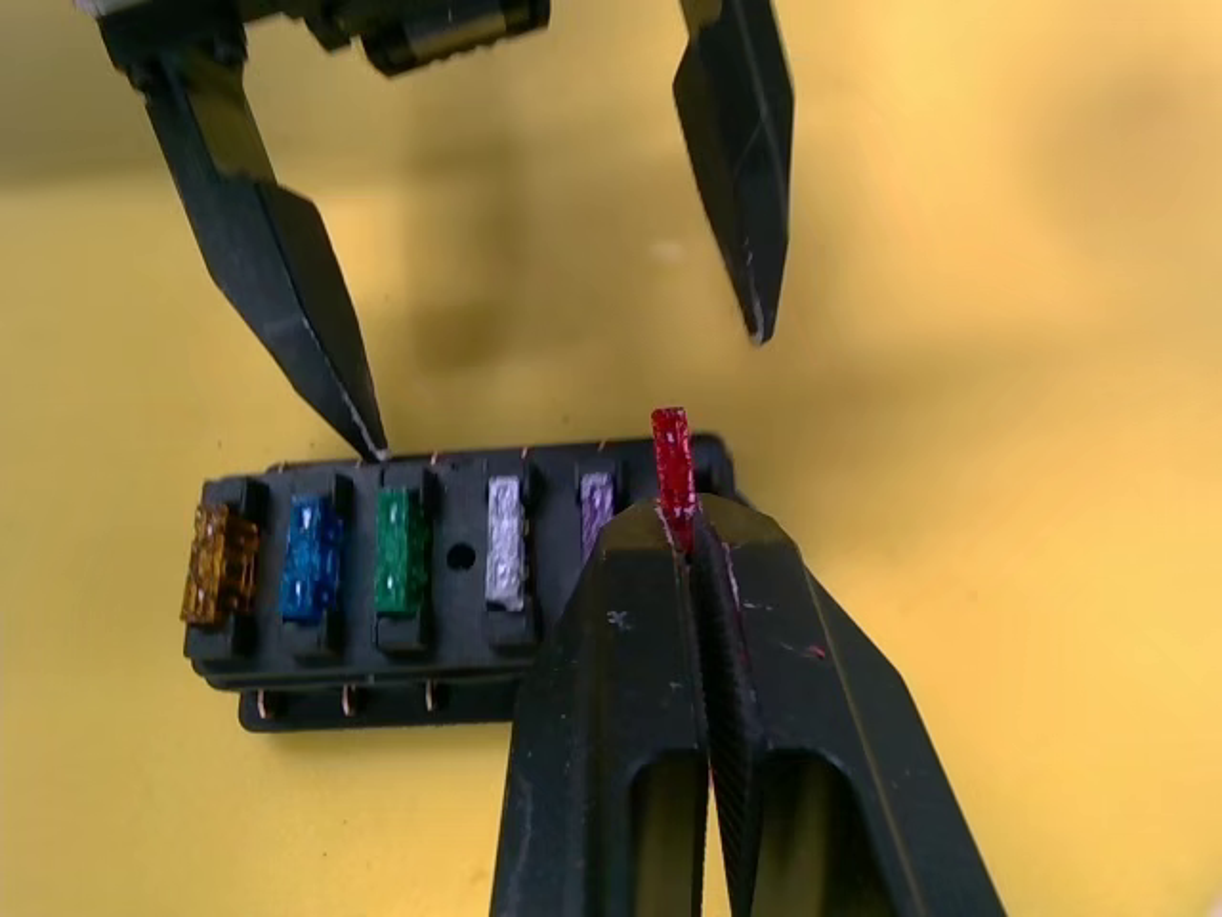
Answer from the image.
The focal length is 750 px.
If the camera were level and pointing due south, would the blue fuse at (x=316, y=530) be toward the east or west? Answer: East
Suppose a straight sweep across the picture passes the tiny red blade fuse at (x=673, y=440) and then the blue fuse at (x=316, y=530). Does it end on the left or right side? Answer: Left
